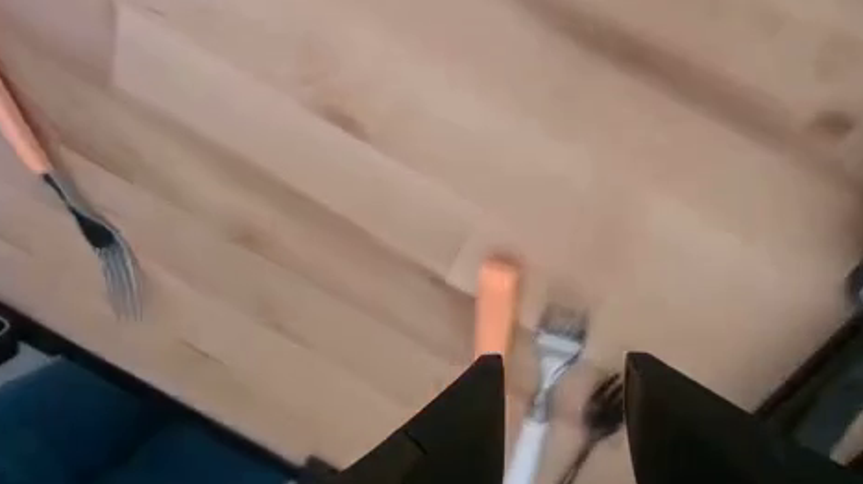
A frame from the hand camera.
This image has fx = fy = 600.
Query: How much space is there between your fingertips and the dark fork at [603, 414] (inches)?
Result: 8.5 inches
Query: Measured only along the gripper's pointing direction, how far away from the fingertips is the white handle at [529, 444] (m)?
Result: 0.186 meters
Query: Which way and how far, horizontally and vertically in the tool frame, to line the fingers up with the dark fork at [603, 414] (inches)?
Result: 1.4 inches right, 4.9 inches down
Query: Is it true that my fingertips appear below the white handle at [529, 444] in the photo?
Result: no
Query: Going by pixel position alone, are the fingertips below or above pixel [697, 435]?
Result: above
